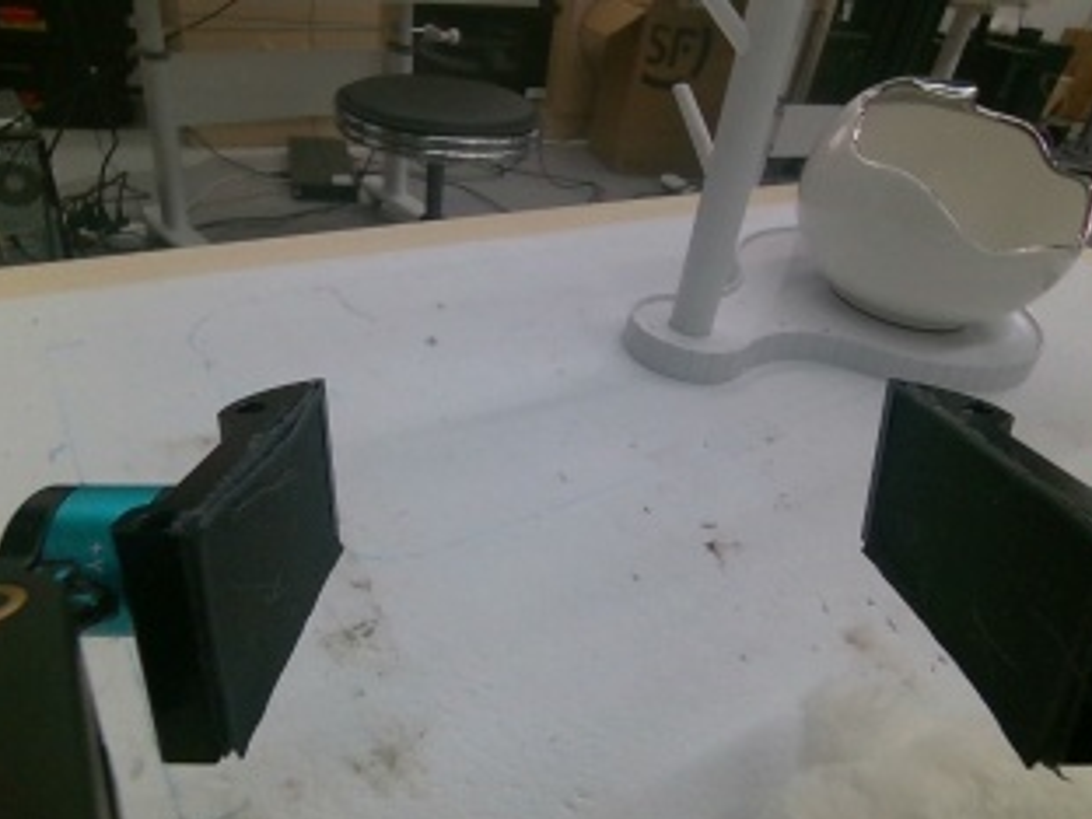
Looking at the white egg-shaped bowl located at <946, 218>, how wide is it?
12.4 centimetres.
